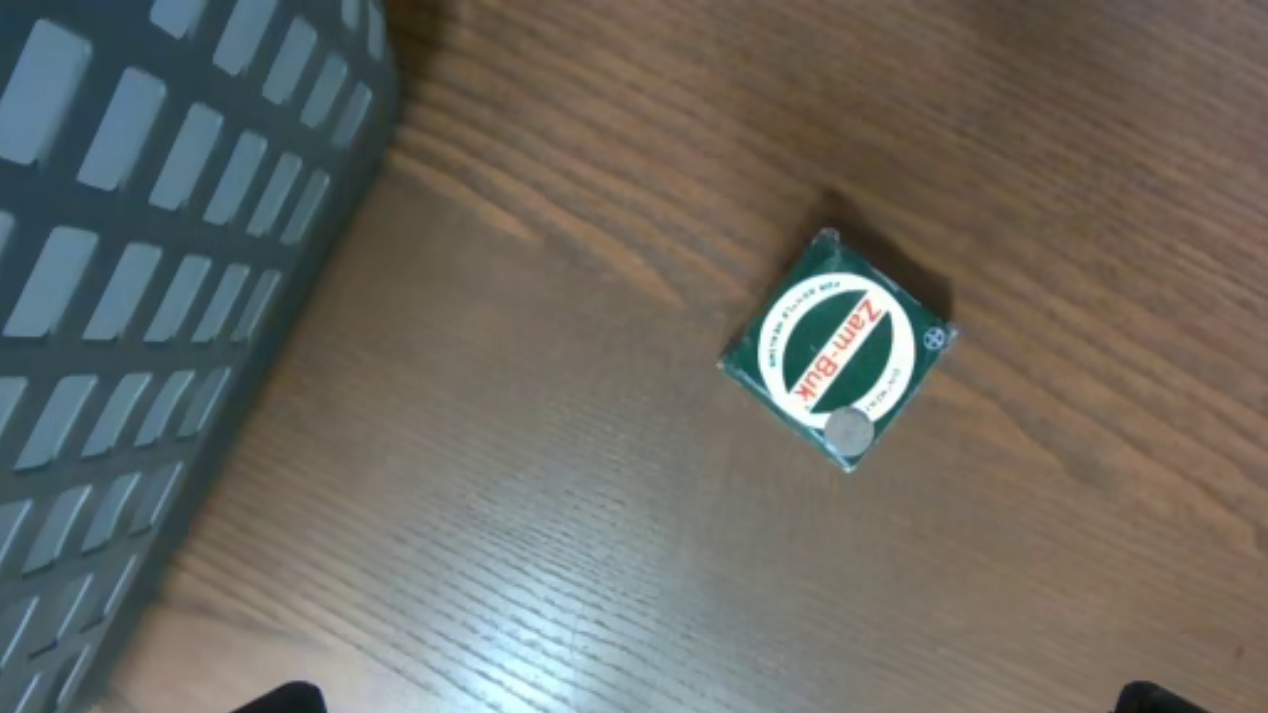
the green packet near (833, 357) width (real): 6cm
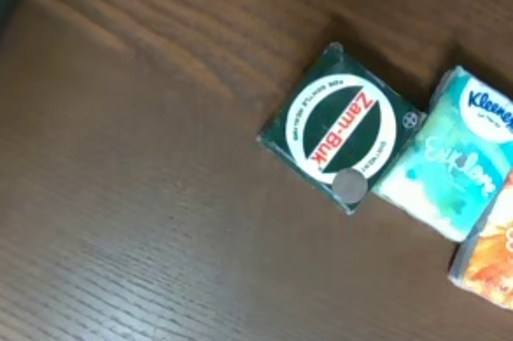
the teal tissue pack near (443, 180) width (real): 5cm
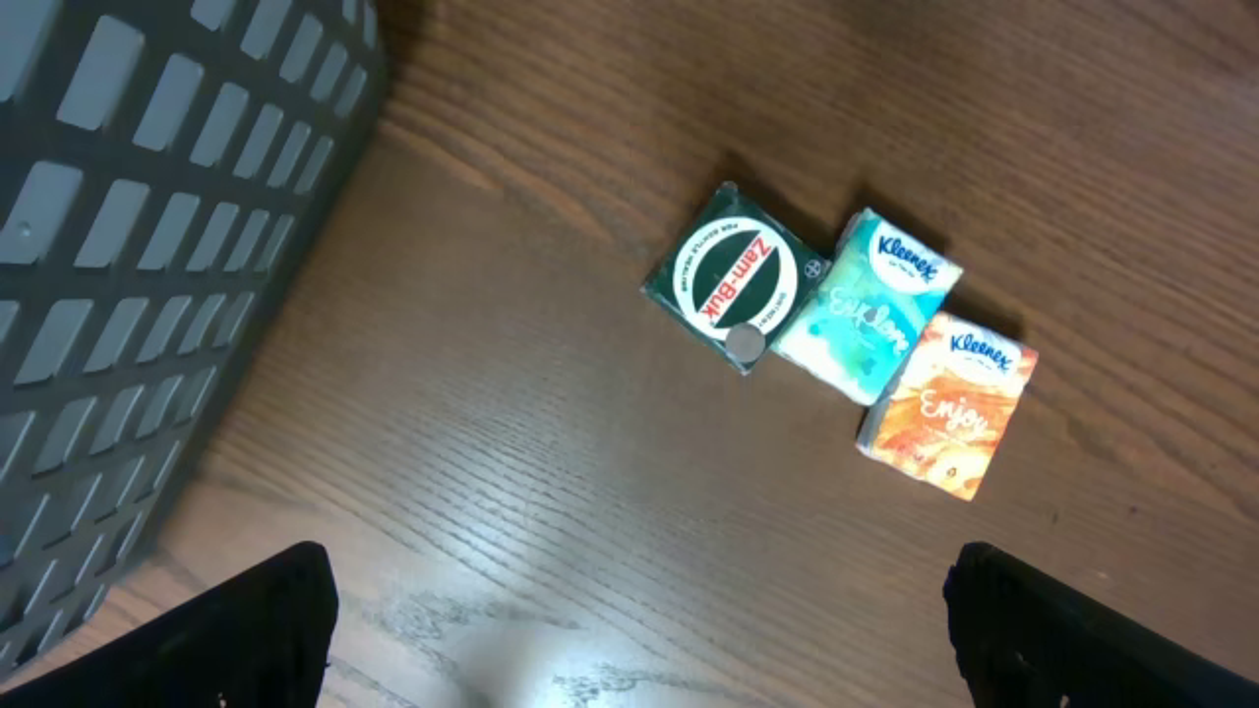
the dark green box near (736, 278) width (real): 6cm
